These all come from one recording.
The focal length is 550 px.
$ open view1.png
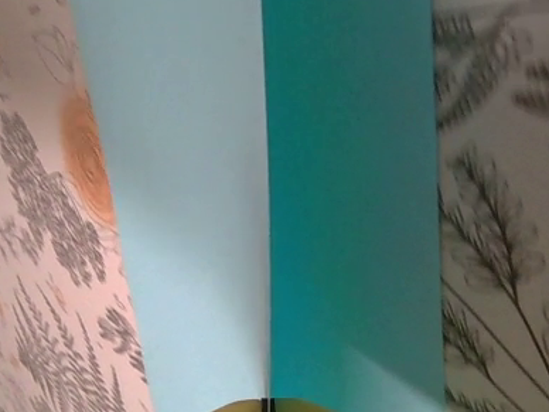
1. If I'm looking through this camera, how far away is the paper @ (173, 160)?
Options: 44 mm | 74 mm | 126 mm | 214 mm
126 mm
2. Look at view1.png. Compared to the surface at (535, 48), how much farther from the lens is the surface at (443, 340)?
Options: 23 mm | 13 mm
23 mm
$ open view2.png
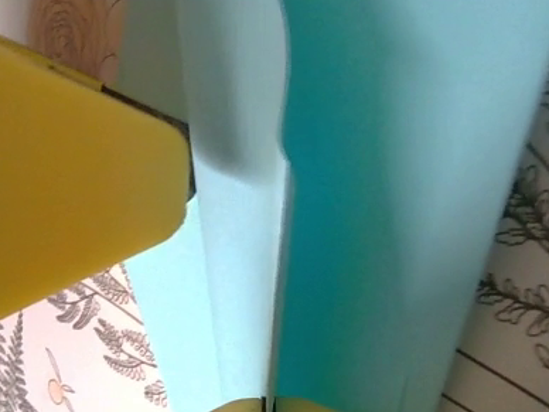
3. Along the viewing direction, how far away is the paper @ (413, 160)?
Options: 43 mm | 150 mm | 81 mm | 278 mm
81 mm
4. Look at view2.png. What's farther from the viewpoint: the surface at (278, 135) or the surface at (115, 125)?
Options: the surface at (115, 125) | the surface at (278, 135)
the surface at (278, 135)
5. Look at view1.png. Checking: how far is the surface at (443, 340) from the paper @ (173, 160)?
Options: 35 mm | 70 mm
70 mm
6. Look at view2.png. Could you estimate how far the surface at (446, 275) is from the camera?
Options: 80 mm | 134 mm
80 mm
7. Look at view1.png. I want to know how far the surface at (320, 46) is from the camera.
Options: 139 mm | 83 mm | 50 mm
83 mm
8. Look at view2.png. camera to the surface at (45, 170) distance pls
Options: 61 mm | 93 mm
61 mm
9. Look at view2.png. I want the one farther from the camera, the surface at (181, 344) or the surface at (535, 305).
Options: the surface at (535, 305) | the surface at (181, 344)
the surface at (181, 344)
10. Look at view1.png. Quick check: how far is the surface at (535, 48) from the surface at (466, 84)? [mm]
10 mm
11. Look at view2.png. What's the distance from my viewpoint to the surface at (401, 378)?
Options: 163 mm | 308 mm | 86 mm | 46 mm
86 mm
